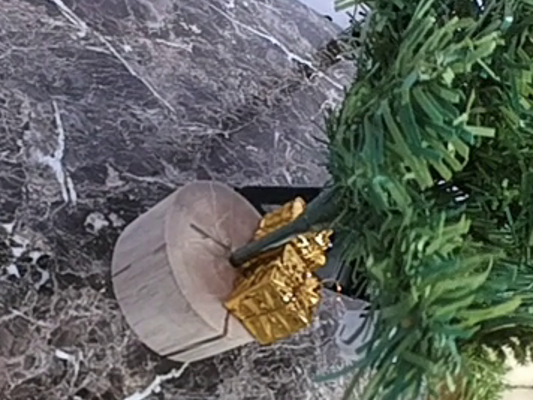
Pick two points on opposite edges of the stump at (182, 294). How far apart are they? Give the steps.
Real span ≈ 9.7 cm
Opposite edges: (178, 360), (189, 185)
Apparent span = √((189 − 178)² + (360 − 185)²) = 175 px
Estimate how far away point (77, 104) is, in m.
0.314
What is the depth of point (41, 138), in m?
0.285
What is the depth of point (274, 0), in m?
0.624
